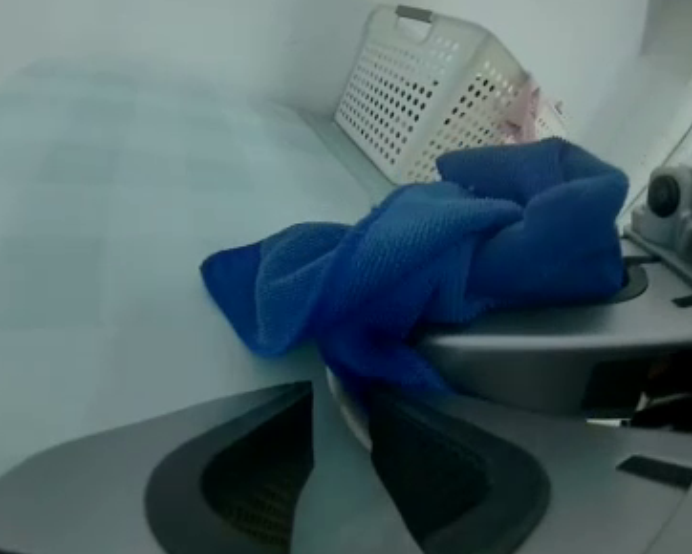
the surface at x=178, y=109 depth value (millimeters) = 259
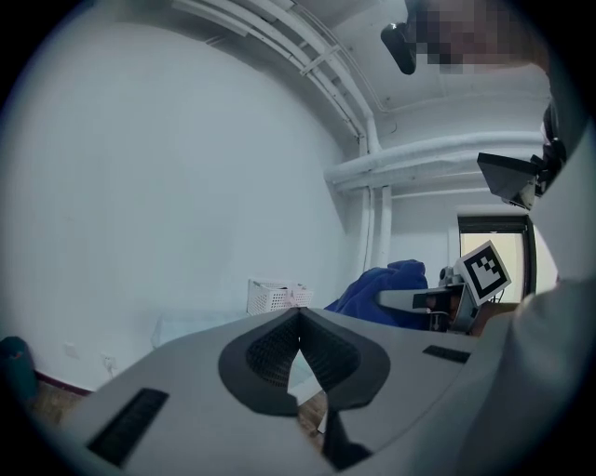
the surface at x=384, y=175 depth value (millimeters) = 1062
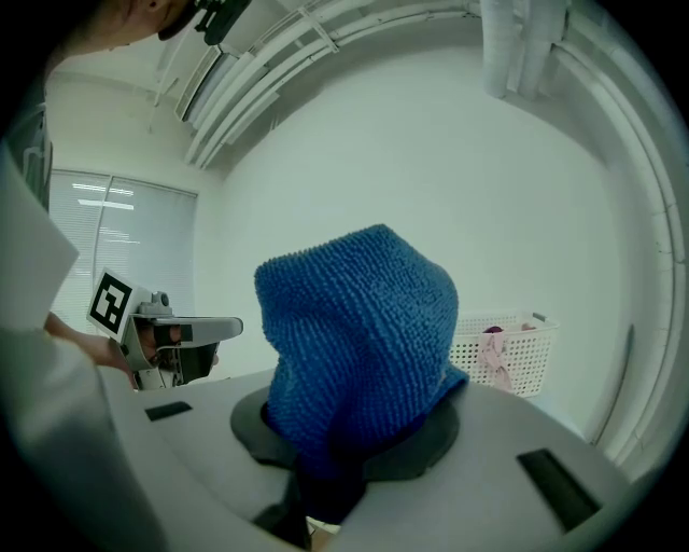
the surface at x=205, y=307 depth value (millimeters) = 1507
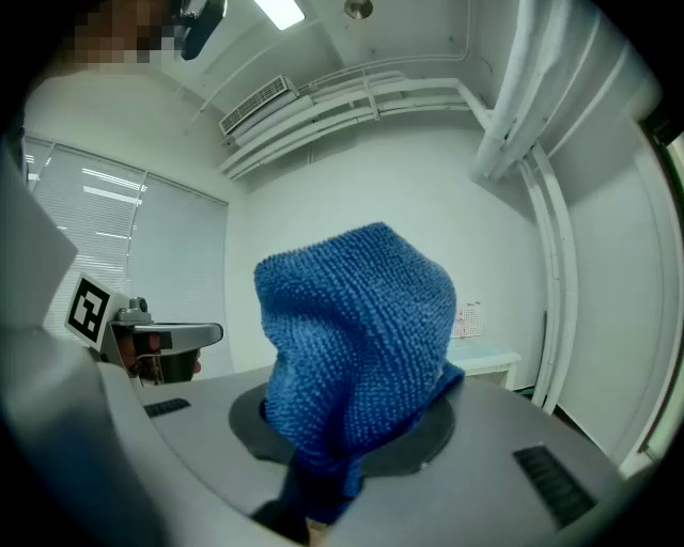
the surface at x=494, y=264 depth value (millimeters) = 1014
